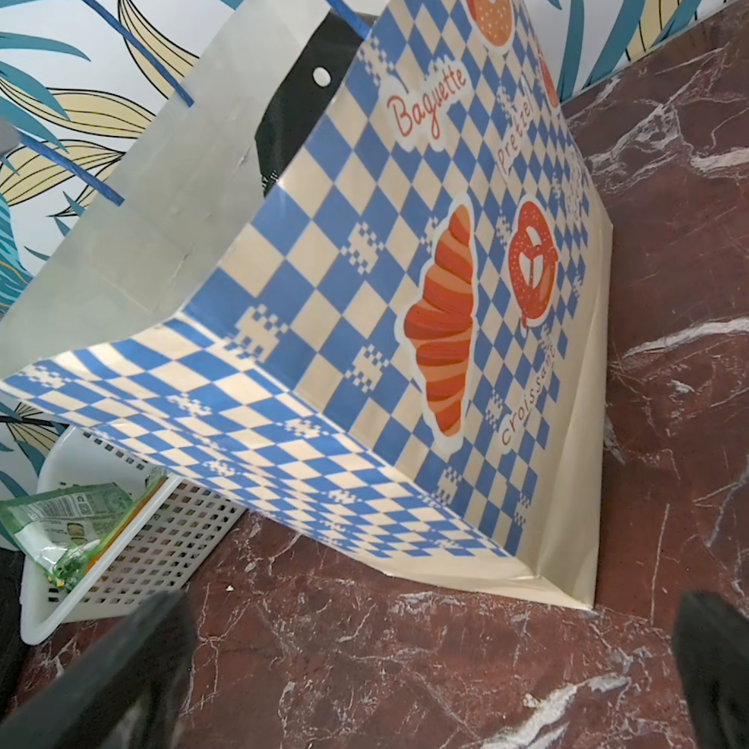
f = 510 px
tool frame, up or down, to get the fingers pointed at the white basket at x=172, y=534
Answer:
down
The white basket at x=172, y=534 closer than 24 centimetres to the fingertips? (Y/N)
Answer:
N
